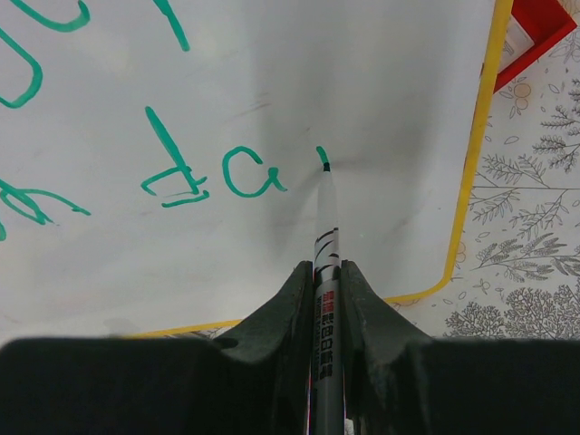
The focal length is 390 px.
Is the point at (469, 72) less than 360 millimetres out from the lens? yep
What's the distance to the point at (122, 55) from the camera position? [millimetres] 145
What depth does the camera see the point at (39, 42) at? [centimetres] 14.1
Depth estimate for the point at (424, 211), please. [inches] 8.2
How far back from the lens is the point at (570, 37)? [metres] 0.278
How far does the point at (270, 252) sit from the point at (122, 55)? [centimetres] 12.6
